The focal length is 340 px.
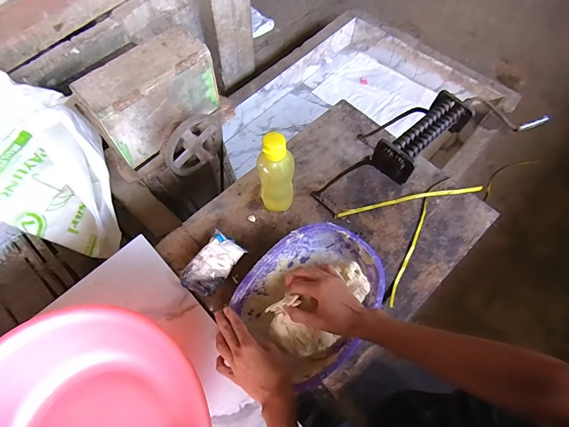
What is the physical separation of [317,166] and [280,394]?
0.506 metres

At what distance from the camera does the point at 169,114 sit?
3.216 ft

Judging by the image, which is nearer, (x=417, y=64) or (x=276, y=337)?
(x=276, y=337)

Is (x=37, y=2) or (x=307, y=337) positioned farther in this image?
(x=37, y=2)

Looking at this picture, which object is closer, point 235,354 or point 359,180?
point 235,354

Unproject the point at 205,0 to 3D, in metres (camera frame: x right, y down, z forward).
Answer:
(-0.378, -1.015, 1.604)

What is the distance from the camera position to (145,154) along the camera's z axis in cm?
101.1

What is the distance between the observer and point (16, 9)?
48.22 inches

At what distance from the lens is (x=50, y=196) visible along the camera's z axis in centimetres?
102.1

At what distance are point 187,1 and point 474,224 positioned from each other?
1.669 metres

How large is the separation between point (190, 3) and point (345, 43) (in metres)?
0.988

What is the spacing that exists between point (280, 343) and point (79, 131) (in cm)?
77.8

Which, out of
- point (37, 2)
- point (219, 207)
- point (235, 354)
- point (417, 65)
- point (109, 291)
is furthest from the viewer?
point (417, 65)

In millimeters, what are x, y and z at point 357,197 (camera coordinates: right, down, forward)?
(168, -38, 779)

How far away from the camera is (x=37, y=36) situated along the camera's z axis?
1.314m

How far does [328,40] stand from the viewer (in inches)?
81.13

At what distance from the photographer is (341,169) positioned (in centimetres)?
81.2

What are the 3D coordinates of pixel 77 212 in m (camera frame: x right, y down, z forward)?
(-0.617, -0.003, 1.006)

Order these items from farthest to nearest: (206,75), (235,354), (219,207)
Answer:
1. (206,75)
2. (219,207)
3. (235,354)

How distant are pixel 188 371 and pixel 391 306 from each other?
0.388m

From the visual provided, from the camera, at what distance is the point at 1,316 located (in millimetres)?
1032

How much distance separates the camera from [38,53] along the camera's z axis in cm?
134.3

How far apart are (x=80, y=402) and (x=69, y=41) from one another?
141.4cm
